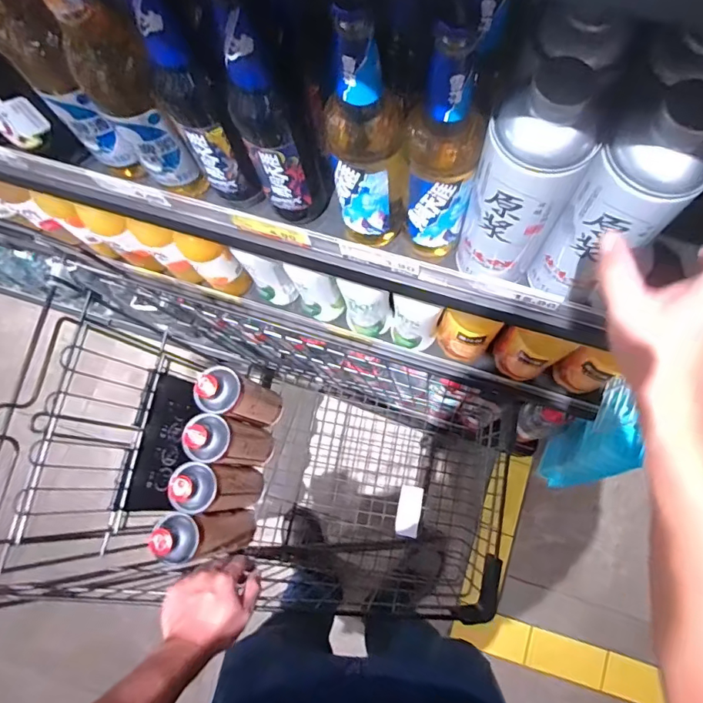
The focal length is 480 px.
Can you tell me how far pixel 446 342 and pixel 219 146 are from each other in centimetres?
47.6

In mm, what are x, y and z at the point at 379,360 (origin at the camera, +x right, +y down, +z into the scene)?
(60, 22, 957)

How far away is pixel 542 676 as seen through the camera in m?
1.043

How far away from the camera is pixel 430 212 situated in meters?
0.456

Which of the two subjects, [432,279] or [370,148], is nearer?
[370,148]

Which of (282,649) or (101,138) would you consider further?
(282,649)

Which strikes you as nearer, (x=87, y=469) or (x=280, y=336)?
(x=87, y=469)

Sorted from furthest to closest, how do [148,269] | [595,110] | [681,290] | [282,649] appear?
[148,269]
[282,649]
[595,110]
[681,290]

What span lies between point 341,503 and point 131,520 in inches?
27.25

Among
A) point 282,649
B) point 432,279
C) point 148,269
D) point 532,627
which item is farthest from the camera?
point 532,627

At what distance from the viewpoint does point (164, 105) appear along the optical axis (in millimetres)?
461

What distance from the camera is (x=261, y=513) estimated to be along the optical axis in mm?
1329

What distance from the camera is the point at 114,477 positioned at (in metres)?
0.738

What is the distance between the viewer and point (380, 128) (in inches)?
15.41

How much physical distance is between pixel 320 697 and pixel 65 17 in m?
0.674

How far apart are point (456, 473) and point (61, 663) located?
0.999 metres

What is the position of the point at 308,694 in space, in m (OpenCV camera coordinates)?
(-0.045, 0.378, 0.521)

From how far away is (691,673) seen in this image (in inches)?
11.35

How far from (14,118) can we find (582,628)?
141.0cm

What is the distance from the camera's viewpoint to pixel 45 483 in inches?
24.64

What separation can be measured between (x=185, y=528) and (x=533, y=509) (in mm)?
877

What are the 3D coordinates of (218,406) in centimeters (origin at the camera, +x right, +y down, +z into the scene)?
(-21.4, 9.5, 81.0)

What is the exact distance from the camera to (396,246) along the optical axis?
561mm
